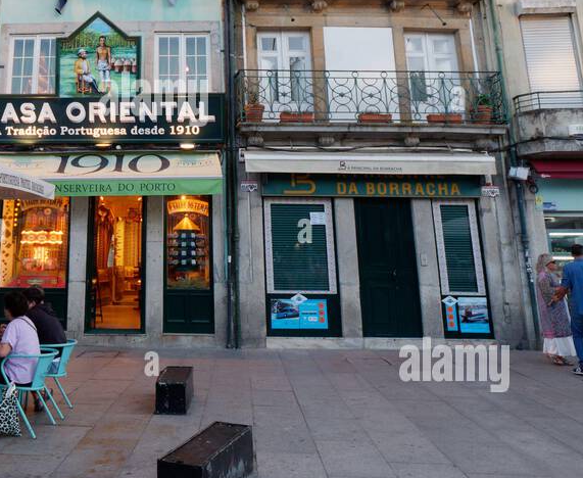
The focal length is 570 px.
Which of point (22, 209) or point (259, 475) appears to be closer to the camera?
point (259, 475)

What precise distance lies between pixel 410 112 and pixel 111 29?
7252 mm

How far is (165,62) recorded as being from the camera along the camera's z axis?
1288 centimetres

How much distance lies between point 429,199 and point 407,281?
1.86m

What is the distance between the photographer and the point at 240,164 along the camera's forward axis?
42.2 feet

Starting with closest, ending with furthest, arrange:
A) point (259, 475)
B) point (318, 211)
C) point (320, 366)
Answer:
point (259, 475)
point (320, 366)
point (318, 211)

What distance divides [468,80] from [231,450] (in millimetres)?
11594

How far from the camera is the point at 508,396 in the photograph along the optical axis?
364 inches

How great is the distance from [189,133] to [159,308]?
3.92 m

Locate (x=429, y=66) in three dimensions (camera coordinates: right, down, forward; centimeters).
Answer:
(314, -416, 1423)

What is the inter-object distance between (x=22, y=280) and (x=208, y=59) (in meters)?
6.73

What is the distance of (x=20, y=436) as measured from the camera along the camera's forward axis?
233 inches

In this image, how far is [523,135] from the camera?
45.9 ft

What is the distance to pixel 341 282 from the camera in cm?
1322

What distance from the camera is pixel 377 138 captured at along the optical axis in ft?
44.0

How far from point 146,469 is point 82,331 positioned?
7.68 metres

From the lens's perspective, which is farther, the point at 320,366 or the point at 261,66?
the point at 261,66

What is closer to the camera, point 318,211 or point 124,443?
point 124,443

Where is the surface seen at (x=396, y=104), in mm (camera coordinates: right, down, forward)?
(2293, -3162, 13739)

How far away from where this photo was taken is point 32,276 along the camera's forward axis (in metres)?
12.2

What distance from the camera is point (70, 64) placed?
1232 cm

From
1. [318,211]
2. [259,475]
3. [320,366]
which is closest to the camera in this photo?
[259,475]

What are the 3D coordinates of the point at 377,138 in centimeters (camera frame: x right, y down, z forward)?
(180, -233, 1342)
